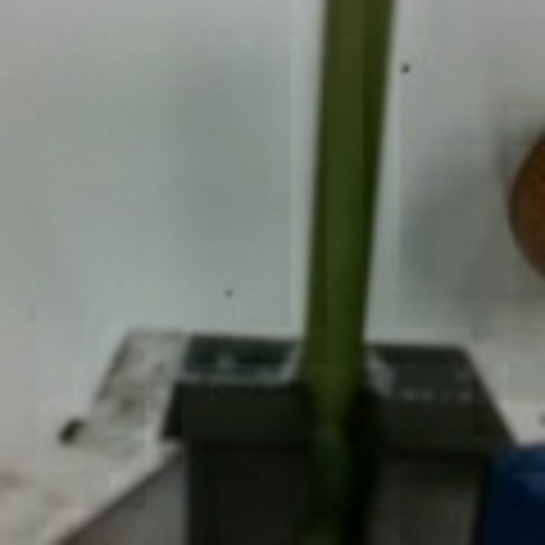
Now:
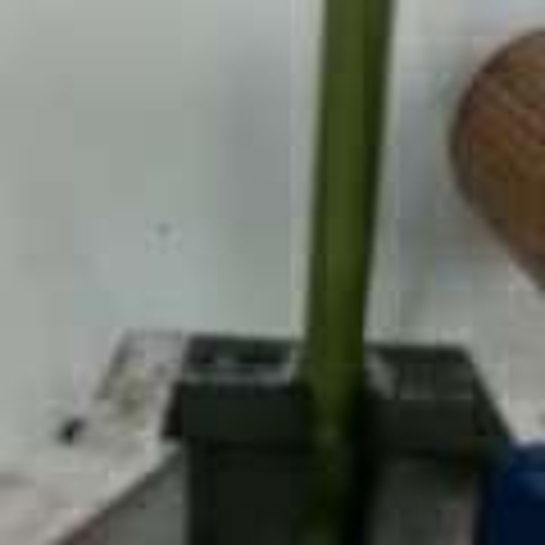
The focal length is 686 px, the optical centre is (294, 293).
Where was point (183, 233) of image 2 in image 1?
[249, 296]
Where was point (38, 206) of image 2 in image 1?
[109, 276]
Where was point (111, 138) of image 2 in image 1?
[181, 210]
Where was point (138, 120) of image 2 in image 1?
[208, 192]
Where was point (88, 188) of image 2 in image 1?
[158, 257]
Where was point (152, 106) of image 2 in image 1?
[222, 179]
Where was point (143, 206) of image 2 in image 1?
[210, 272]
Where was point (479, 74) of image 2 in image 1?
[538, 141]
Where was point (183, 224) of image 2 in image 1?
[249, 288]
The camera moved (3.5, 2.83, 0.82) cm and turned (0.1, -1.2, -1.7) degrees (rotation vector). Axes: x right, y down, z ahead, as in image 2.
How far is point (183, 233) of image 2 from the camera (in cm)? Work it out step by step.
In image 1: (249, 296)
Lens distortion: small
Corrected for the turn = (249, 296) rotated by (-0.1, 1.2, 1.7) degrees = (263, 296)
Shift in x = 263 - 183 = 80 px
Pixels from centre = 263 - 294 = -31 px
Depth = (focal length × move right - pixels from centre × move ahead) / shift = (686 × 3.5 - (-31) × 0.82) / 80 = (2401 - (-25.42)) / 80 = 2426.42 / 80 = 30.3 cm
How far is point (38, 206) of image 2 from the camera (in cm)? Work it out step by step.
In image 1: (109, 276)
Lens distortion: small
Corrected for the turn = (109, 276) rotated by (-0.1, 1.2, 1.7) degrees = (125, 272)
Shift in x = 125 - 38 = 87 px
Pixels from centre = 125 - 294 = -169 px
Depth = (focal length × move right - pixels from centre × move ahead) / shift = (686 × 3.5 - (-169) × 0.82) / 87 = (2401 - (-138.58)) / 87 = 2539.58 / 87 = 29.2 cm
